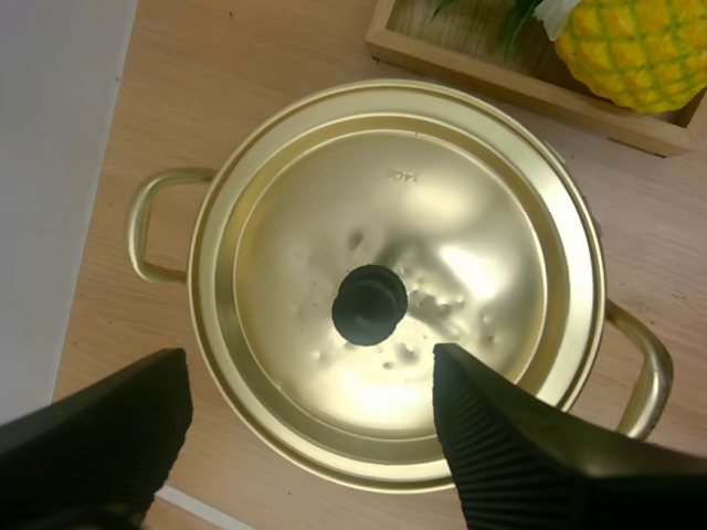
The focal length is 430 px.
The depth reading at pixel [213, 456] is 291 mm.
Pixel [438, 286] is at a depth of 173 mm.
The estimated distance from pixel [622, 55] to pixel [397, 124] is 90 mm.
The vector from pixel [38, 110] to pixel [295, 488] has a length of 267 mm.
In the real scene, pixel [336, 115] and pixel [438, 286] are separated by 79 mm, point to point.
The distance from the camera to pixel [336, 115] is 170 mm.
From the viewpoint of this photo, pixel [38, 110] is 221 mm away.
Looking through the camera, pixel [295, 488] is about 282 mm away.
